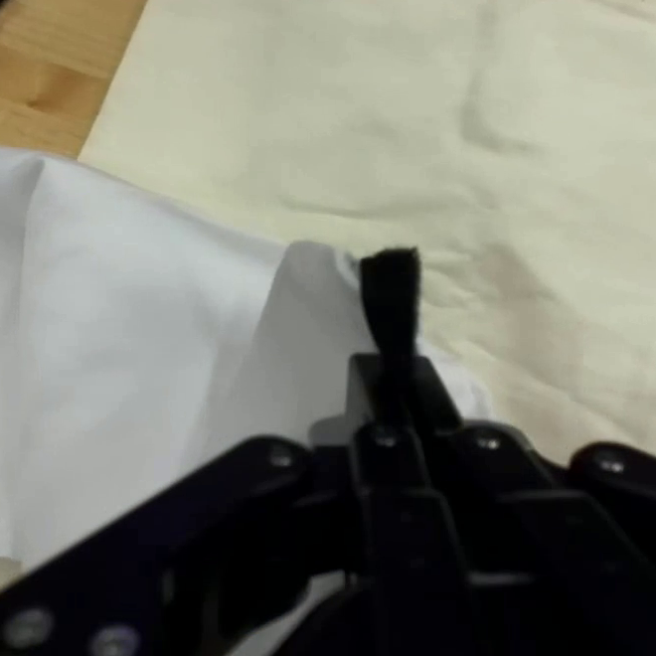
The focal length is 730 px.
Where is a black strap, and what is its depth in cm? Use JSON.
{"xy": [392, 295], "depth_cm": 15.4}
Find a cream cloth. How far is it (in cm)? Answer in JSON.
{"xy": [623, 171], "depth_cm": 32.4}
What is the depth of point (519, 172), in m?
0.324
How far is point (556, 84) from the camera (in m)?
0.339
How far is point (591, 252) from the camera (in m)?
0.310
